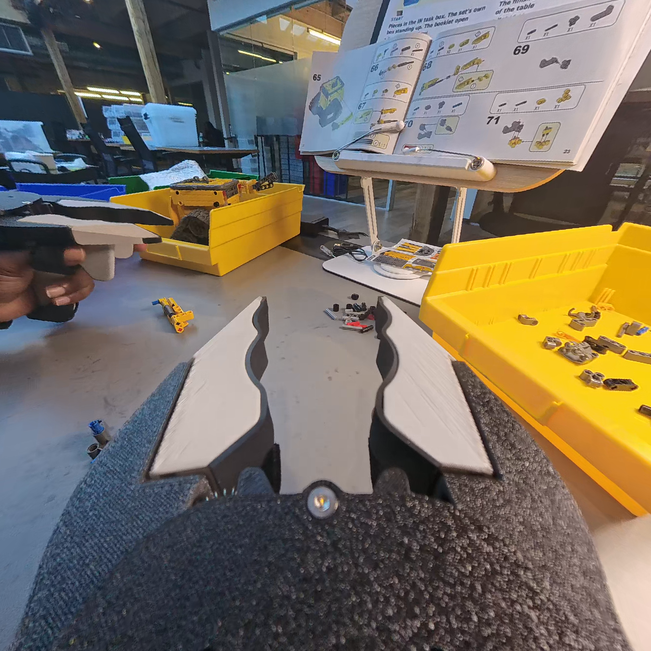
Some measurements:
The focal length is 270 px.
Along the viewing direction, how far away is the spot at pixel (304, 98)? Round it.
roughly 424cm
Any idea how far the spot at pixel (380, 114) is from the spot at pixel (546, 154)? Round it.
roughly 19cm
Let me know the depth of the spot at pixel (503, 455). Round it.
roughly 6cm
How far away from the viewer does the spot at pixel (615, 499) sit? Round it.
roughly 17cm
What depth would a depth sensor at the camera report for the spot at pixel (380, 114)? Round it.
roughly 34cm
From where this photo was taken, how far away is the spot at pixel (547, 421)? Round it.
roughly 18cm
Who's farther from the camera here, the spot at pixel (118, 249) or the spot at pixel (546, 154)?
the spot at pixel (118, 249)
